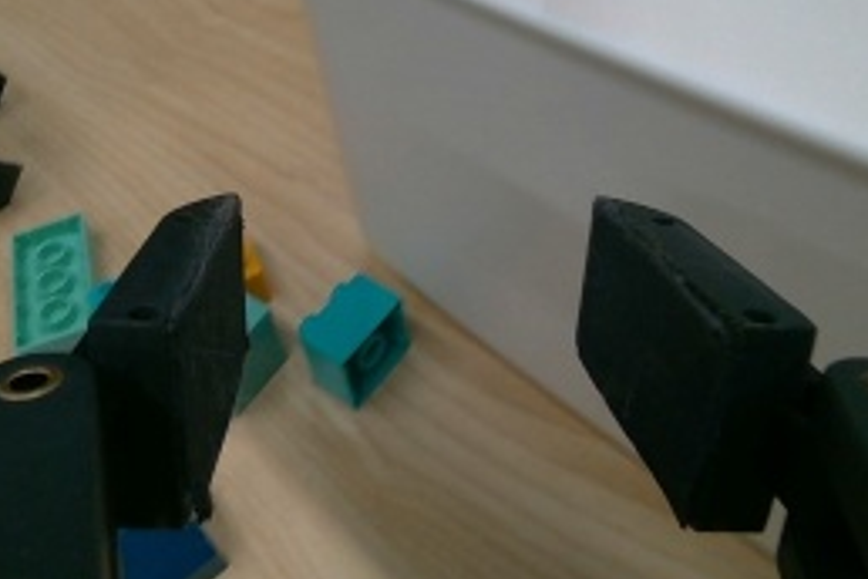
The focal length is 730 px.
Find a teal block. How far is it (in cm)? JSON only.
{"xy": [354, 338], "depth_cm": 23.3}
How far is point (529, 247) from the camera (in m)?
0.18
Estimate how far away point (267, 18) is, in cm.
42.1
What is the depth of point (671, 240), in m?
0.09
